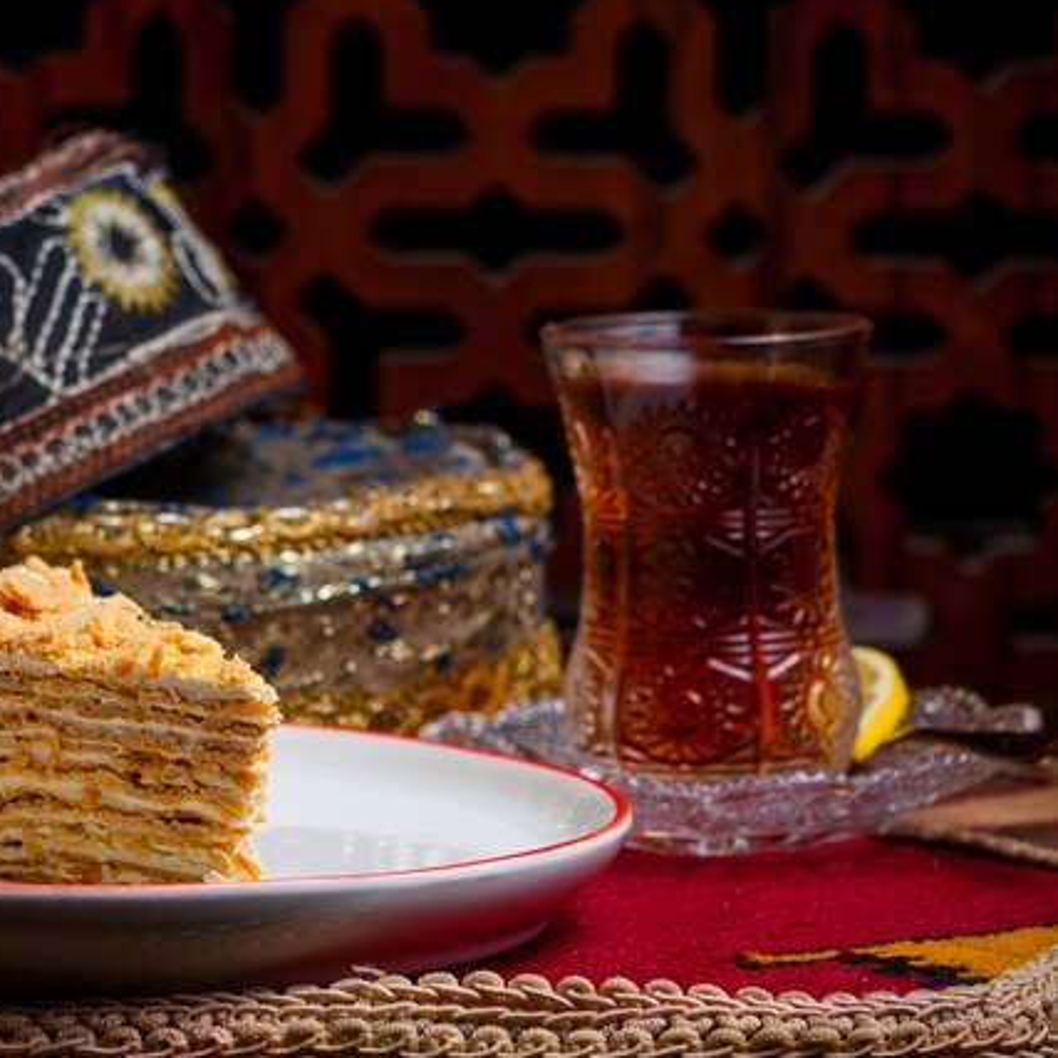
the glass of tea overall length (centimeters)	8.9
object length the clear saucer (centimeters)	11.1
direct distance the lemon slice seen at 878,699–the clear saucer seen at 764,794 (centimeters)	7.3
